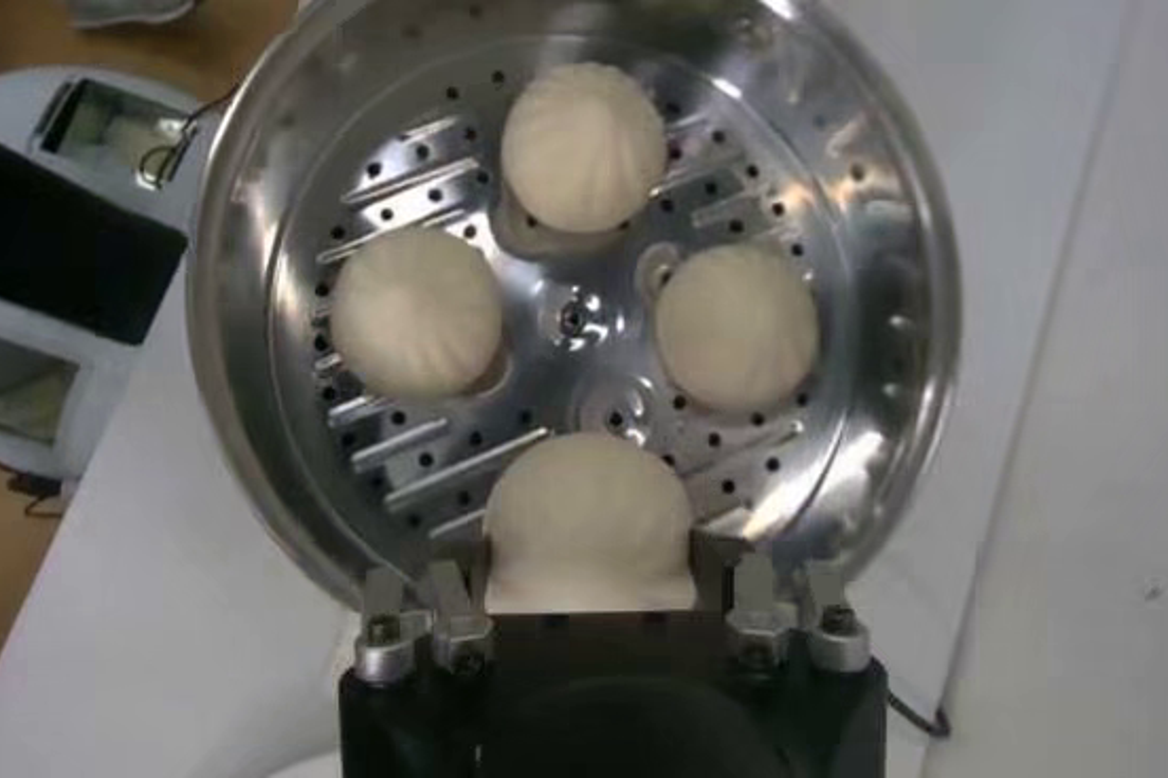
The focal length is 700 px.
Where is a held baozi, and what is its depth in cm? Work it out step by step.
Position in the image: (587, 525)
Endpoints: (485, 522), (690, 522)
Apparent size = 690 - 485 = 205 px
Physical size: about 7.0 cm
Distance = focal length * physical size / apparent size = 700 * 7.0 / 205 = 23.9 cm
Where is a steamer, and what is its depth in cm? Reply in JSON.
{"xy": [910, 254], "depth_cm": 29.3}
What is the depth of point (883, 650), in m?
0.48
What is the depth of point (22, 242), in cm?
78.6
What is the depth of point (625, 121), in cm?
29.0
